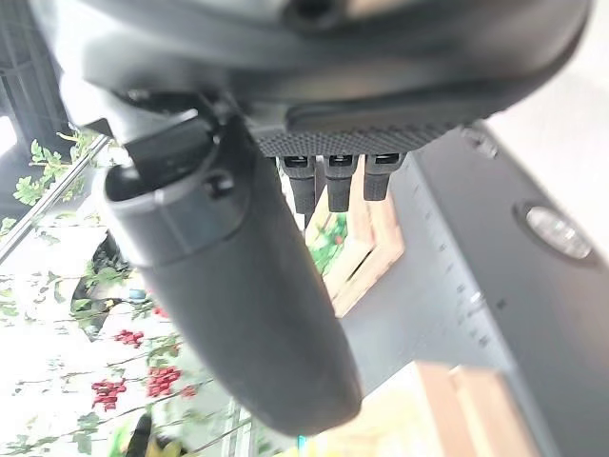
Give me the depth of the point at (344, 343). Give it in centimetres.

Around 8.2 cm

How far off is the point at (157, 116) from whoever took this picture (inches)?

Around 1.9 in

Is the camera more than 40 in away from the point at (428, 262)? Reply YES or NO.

NO

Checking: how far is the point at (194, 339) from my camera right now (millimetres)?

Around 59 mm

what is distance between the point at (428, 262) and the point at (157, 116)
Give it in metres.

Around 0.561 m

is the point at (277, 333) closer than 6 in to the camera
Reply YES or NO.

YES

